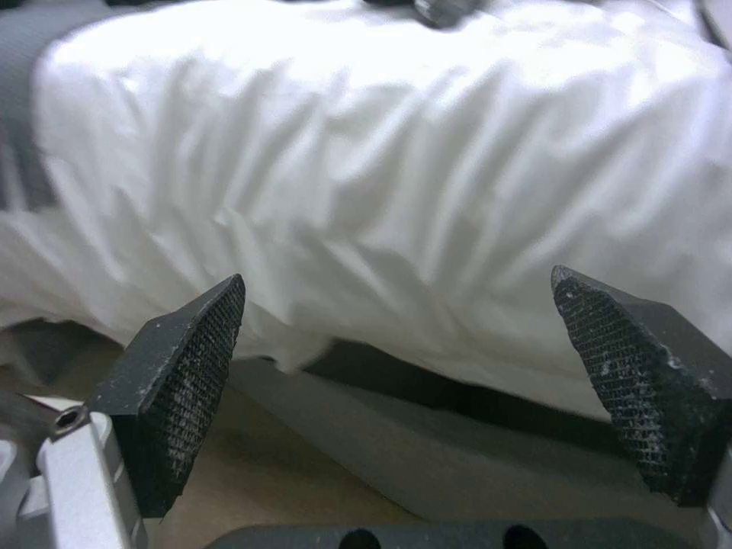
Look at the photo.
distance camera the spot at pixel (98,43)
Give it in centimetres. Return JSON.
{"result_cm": 41.3}
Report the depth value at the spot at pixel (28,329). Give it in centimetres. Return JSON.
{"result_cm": 67.2}
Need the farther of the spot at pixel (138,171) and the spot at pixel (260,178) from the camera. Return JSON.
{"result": "spot at pixel (138,171)"}
